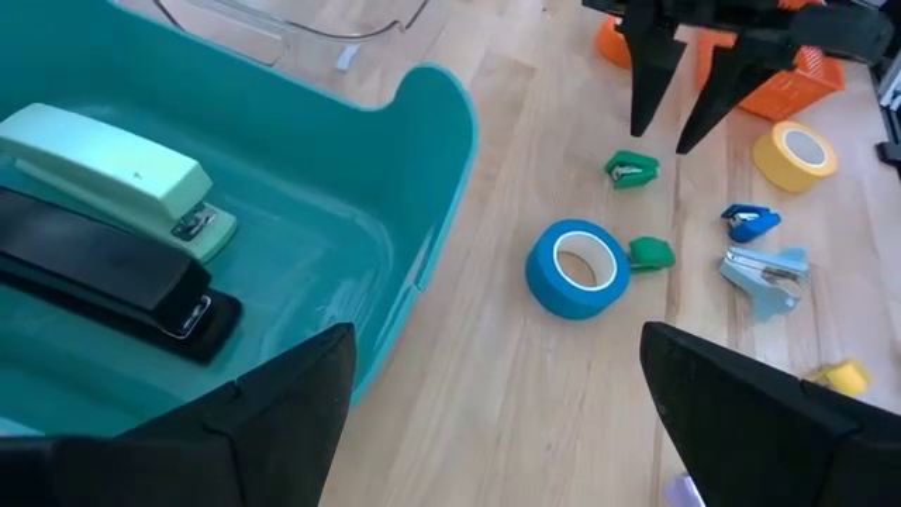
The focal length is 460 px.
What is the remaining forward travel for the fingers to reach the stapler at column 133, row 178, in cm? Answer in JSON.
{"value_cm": 11.5}
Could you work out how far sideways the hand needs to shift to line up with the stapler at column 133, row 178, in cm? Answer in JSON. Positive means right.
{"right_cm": -16.2}
